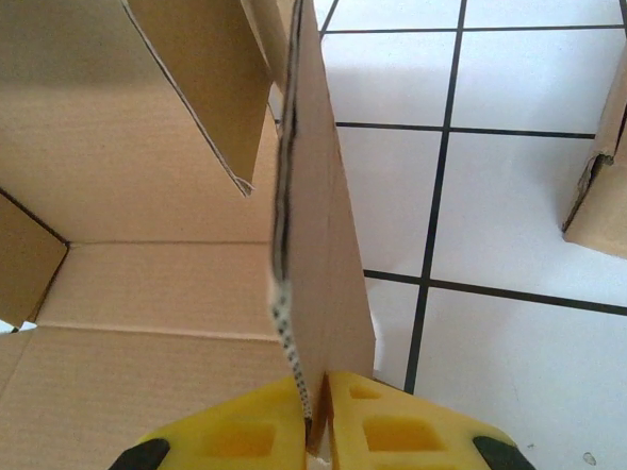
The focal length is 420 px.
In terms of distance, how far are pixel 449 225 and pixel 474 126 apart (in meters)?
0.07

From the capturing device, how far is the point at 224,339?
0.19 m

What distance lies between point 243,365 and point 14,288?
0.398 ft

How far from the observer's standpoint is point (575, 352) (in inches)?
6.43

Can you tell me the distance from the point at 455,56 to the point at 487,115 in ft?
0.20

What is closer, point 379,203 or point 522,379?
point 522,379

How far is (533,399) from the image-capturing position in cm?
15.6

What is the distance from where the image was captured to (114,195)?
19.1 centimetres

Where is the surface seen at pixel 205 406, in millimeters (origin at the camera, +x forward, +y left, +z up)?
(168, 44, -70)

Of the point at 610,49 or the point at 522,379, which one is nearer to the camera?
the point at 522,379

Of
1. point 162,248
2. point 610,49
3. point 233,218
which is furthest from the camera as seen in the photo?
point 610,49

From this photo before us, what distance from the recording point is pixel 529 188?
21.0 centimetres

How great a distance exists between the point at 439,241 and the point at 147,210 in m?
0.14

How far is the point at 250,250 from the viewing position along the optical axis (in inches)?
8.25

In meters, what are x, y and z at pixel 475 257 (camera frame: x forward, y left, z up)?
(0.194, -0.074, -0.011)

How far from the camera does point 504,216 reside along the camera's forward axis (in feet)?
0.67

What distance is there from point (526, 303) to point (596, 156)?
0.06 metres

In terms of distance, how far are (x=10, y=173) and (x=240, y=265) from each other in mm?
109

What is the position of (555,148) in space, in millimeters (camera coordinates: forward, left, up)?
(221, -127, 45)

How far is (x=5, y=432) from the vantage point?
17.5 cm

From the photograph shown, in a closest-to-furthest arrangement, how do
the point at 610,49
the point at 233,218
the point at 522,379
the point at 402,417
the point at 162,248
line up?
the point at 402,417
the point at 522,379
the point at 233,218
the point at 162,248
the point at 610,49

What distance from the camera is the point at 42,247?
21.3 cm

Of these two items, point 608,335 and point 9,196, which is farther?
point 9,196
